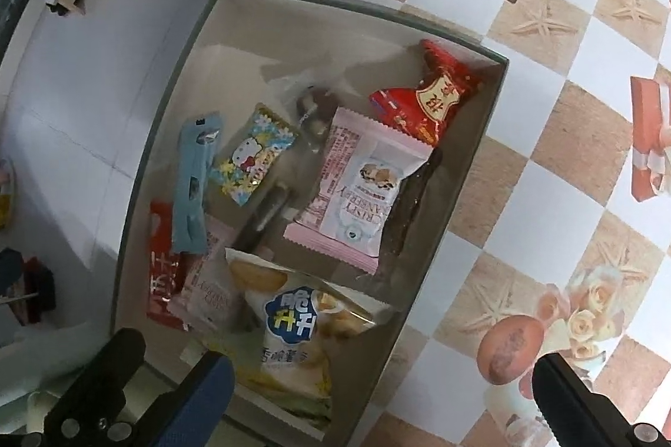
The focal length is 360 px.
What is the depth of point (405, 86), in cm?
21.6
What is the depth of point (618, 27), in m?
0.19
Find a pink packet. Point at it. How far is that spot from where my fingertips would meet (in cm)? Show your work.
Where the fingertips would meet: at (383, 346), depth ~ 12.9 cm
Pink packet: at (367, 157), depth ~ 20.3 cm
Forward = object depth - fingertip depth = 20.3 - 12.9 = 7.4 cm
Right of the fingertips ~ -0.8 cm
Down from the fingertips ~ -8.7 cm
Distance = sqrt(forward**2 + right**2 + down**2) = sqrt(7.4**2 + (-0.8)**2 + (-8.7)**2) = 11.4 cm
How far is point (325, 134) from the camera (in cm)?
21.9
